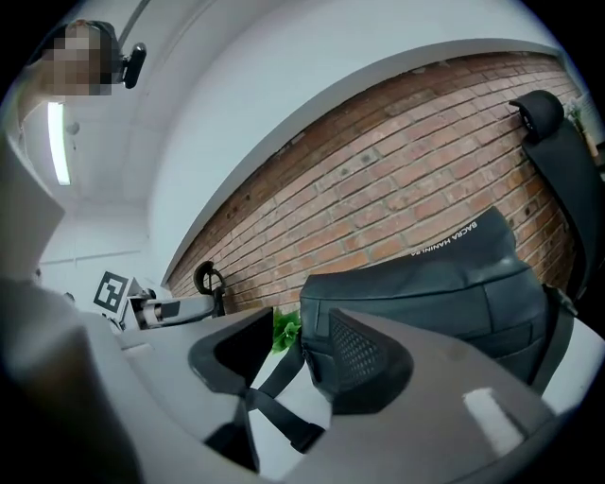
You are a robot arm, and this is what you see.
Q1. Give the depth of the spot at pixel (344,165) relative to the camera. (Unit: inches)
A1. Approx. 18 in.

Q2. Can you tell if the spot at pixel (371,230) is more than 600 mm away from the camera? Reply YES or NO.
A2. NO.

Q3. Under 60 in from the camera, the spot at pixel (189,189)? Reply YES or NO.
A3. YES.

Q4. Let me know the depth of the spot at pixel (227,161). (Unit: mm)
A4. Approx. 543 mm.

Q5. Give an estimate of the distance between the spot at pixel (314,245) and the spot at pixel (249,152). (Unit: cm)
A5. Approx. 44 cm.

